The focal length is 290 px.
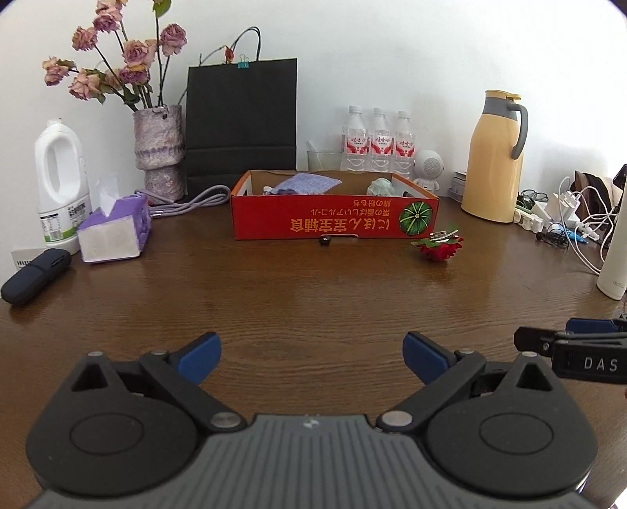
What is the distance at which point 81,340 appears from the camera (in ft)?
0.71

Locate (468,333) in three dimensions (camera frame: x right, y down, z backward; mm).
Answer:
(151, 69, -249)

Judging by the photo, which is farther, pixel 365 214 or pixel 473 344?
pixel 365 214

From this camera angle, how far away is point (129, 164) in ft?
2.15

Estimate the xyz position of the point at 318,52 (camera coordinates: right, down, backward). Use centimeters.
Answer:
(1.6, -51.6, -58.4)

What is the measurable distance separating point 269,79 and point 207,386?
0.58 meters

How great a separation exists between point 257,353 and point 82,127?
851 mm

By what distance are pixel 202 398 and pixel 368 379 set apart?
167mm

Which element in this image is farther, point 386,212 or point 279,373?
point 386,212

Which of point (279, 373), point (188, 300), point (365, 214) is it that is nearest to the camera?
point (279, 373)

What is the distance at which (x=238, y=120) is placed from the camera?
559 millimetres

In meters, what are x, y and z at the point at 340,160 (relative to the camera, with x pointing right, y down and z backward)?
(0.069, -0.247, -0.678)

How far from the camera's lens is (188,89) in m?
0.52

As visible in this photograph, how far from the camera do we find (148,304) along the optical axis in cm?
28.1

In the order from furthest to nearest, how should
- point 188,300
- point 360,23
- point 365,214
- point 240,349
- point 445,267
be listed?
point 360,23 > point 365,214 > point 445,267 > point 188,300 > point 240,349

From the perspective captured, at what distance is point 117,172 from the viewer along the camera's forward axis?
0.66 meters

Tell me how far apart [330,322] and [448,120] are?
2.301 feet

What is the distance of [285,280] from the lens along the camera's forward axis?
0.33m

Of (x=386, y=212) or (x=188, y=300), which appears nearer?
(x=188, y=300)

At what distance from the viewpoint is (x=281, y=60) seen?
0.50 m

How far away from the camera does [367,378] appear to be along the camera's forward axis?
8.19 inches

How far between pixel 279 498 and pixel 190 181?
26.27 inches

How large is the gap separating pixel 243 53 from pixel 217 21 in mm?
129
